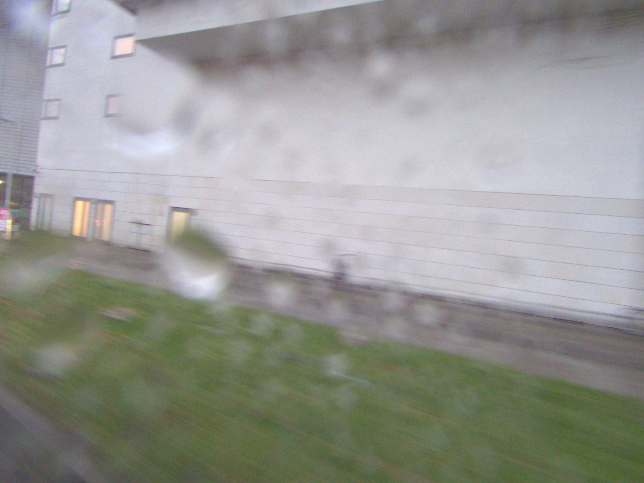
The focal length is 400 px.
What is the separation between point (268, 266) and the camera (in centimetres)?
1545

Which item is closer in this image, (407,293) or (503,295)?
(503,295)

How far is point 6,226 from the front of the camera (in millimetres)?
16216

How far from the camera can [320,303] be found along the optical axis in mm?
9565

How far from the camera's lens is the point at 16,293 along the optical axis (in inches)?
250

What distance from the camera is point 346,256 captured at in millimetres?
14259

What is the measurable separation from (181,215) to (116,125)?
662 centimetres

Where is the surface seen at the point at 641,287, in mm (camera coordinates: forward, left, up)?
(10190, -8502, -1166)

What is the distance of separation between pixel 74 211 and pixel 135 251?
5579 millimetres

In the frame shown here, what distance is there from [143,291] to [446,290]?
889cm

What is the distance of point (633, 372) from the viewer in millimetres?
6027

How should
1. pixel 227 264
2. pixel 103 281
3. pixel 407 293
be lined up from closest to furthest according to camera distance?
pixel 103 281, pixel 407 293, pixel 227 264

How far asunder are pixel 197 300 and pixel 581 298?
10.2 m

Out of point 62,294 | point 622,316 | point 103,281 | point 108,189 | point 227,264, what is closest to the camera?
point 62,294

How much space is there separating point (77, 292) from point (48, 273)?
276cm

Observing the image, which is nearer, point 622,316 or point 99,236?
point 622,316

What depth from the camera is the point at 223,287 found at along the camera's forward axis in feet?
34.1

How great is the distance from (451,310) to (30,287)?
918 cm

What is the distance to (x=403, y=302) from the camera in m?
11.1

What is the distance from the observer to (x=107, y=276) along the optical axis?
8.89 m

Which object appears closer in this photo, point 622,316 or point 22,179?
point 622,316

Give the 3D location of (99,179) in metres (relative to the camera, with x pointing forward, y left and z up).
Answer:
(21.20, 11.51, 3.07)

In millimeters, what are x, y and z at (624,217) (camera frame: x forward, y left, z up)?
(10447, -8185, 634)
